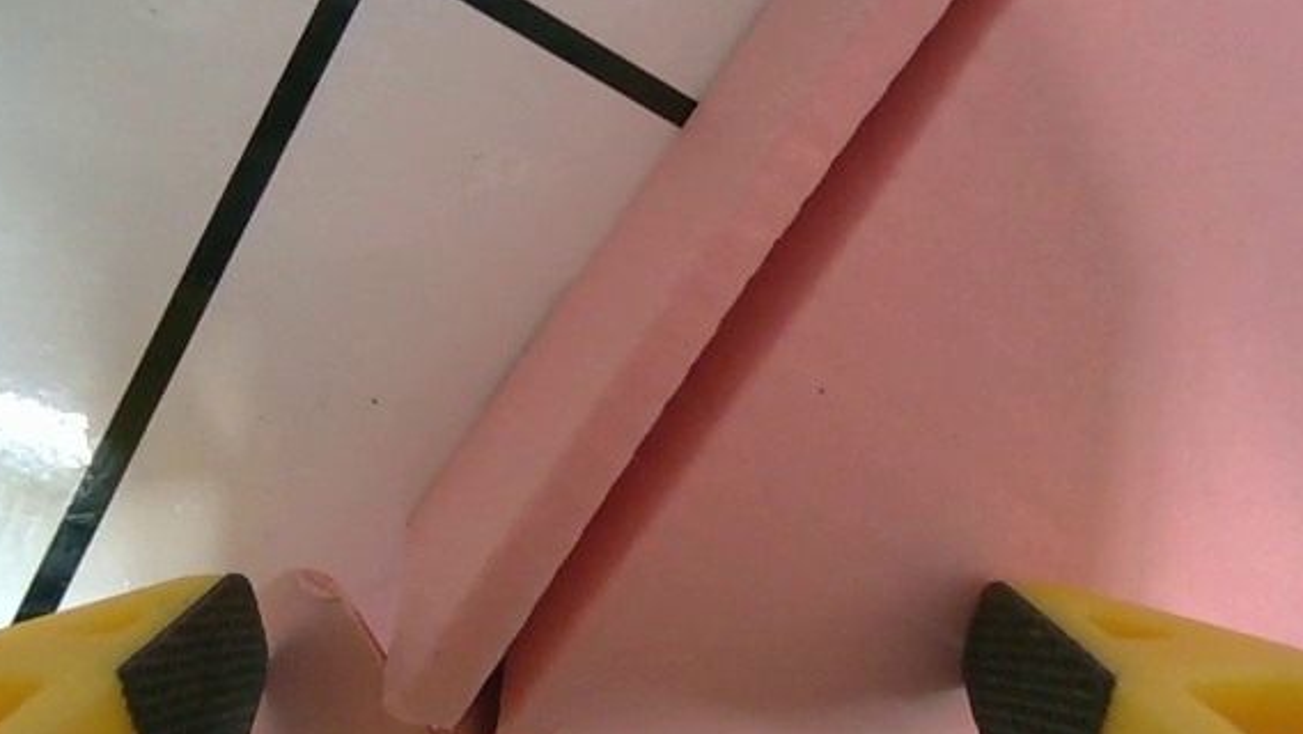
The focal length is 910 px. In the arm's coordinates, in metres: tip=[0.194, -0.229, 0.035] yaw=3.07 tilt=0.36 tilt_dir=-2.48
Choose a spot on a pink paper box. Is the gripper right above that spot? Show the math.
Pink paper box: pixel (966, 301)
Going straight down, the gripper lands at: (617, 619)
Offset right in the picture ≈ 0.035 m
Offset up in the picture ≈ 0.034 m
Picture right, in the arm's axes = (cos(yaw), sin(yaw)) = (cos(3.07), sin(3.07)) = (-0.997, 0.072)
Picture up, in the arm's axes = (-sin(yaw), cos(yaw)) = (-0.072, -0.997)
Move = offset right × picture right + offset up × picture up = 0.035 × (-0.997, 0.072) + 0.034 × (-0.072, -0.997) = (-0.037, -0.031) m
Target = tip + move = (0.194, -0.229) + (-0.037, -0.031) = (0.157, -0.260) m
Length of the move = √((-0.037)² + (-0.031)²) = 0.048 m
Lined up (within 0.02 m)? 0.048 ≥ 0.02, so no
